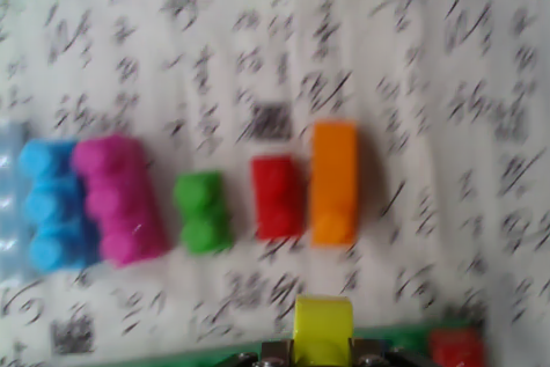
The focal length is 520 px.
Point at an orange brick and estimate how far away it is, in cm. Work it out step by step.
Position in the image: (332, 204)
Opposite edges: (310, 182), (357, 182)
Apparent span = 357 - 310 = 47 px
True span ≈ 3.3 cm
Depth = focal length * true span / apparent span = 520 * 3.3 / 47 = 36.5 cm
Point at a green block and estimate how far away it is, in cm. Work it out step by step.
Position in the image: (199, 186)
Opposite edges: (195, 174), (208, 251)
Apparent span = sqrt((208 - 195)^2 + (251 - 174)^2) = 78 px
True span ≈ 5.6 cm
Depth = focal length * true span / apparent span = 520 * 5.6 / 78 = 37.3 cm
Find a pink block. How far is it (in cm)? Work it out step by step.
Position in the image: (109, 162)
Opposite edges: (102, 138), (137, 260)
Apparent span = sqrt((137 - 102)^2 + (260 - 138)^2) = 127 px
True span ≈ 8.5 cm
Depth = focal length * true span / apparent span = 520 * 8.5 / 127 = 34.8 cm
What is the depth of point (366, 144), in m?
0.406
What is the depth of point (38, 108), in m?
0.402
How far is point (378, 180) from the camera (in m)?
0.407
